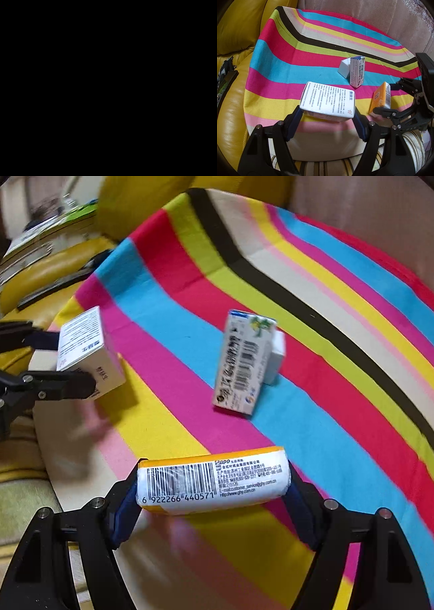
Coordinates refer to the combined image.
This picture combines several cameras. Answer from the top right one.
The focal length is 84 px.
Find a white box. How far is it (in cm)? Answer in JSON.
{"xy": [328, 100], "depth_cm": 9.5}
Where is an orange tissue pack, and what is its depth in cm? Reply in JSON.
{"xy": [380, 99], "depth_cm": 13.8}
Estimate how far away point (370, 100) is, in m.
0.185
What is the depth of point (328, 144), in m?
0.115
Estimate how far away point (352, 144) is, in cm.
11.9
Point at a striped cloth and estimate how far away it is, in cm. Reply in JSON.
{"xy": [287, 67], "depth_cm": 19.2}
